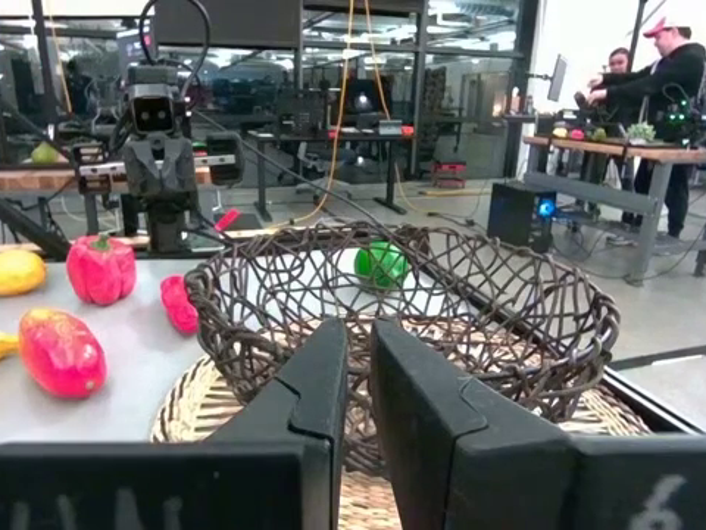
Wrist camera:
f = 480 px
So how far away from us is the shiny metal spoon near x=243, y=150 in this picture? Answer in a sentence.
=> I can't spot any shiny metal spoon.
